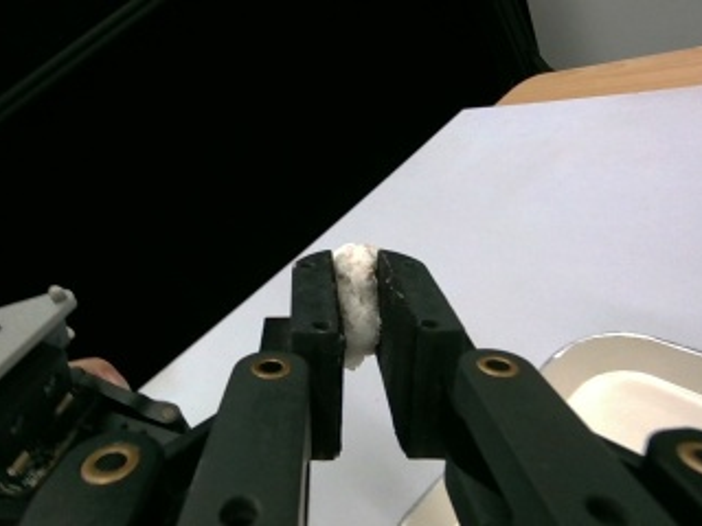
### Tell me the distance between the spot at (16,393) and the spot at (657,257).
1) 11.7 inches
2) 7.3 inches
1

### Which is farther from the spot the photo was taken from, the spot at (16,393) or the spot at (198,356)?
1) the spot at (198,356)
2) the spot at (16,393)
1

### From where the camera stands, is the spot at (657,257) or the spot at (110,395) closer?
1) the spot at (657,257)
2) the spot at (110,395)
2

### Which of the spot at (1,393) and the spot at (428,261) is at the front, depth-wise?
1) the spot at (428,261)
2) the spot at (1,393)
2

